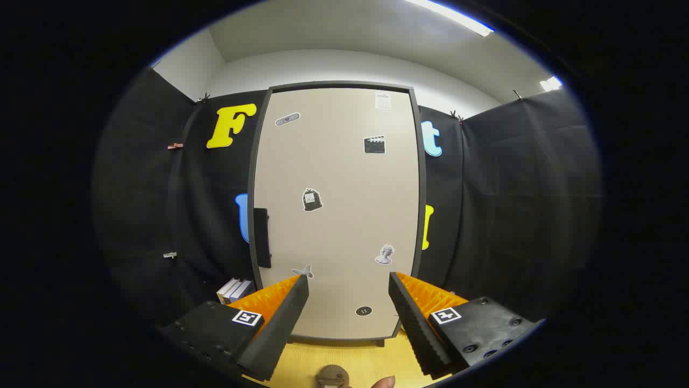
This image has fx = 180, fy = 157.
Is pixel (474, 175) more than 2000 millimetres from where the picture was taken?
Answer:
No.
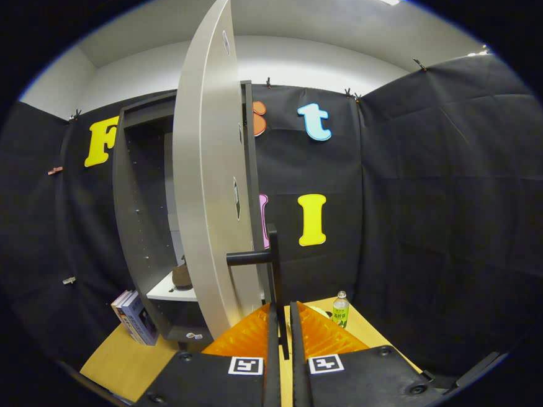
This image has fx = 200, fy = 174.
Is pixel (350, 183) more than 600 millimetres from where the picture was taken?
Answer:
Yes.
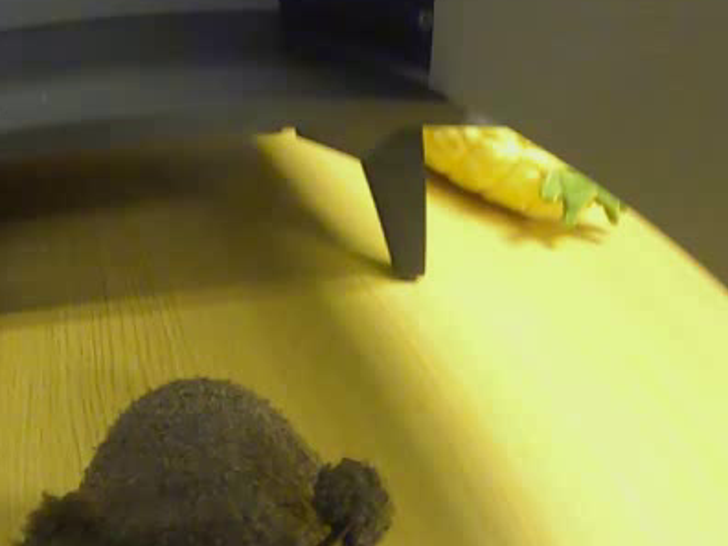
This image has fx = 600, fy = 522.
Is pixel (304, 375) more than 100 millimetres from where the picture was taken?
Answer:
Yes.
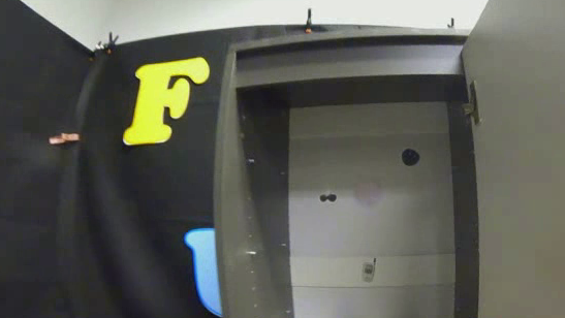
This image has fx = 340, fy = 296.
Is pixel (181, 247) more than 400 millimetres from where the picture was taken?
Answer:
Yes.
